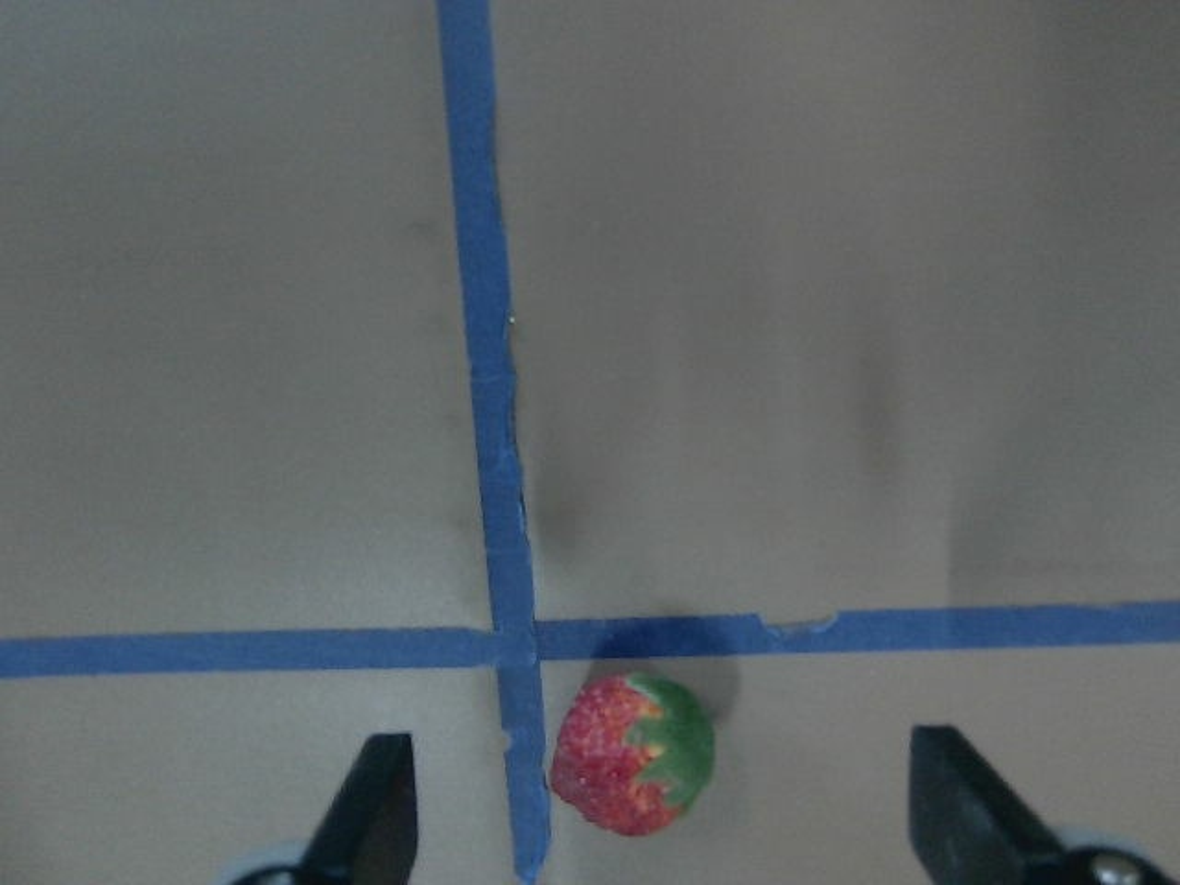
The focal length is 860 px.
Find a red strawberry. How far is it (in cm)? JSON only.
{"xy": [633, 760], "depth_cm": 16.6}
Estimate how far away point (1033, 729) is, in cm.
18.8
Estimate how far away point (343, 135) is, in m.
0.169
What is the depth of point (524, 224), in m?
0.170
